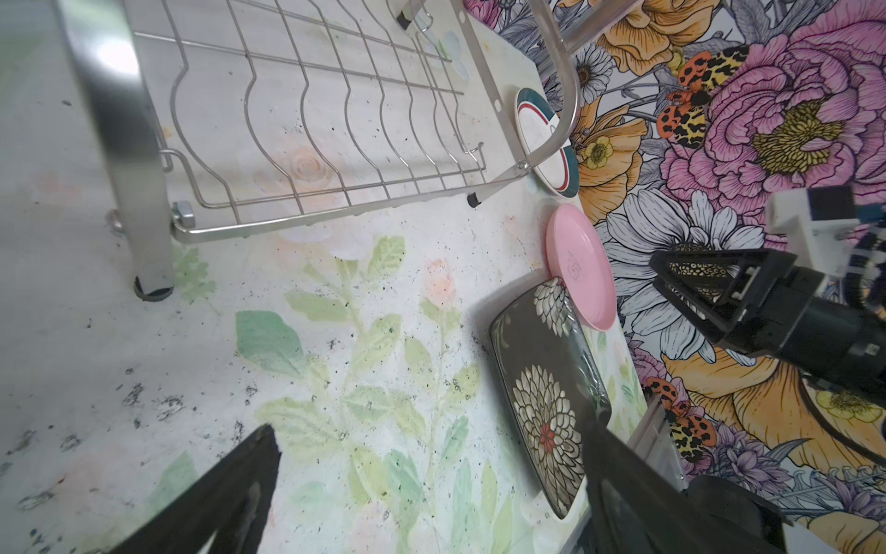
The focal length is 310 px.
- What left-right shift would put the TCP in line with the dish rack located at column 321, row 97?
- 10 centimetres left.
- how far do the fingers have to go forward to get to the dish rack
- 25 centimetres.
- up/down in my cam frame to face the dish rack
- Up.
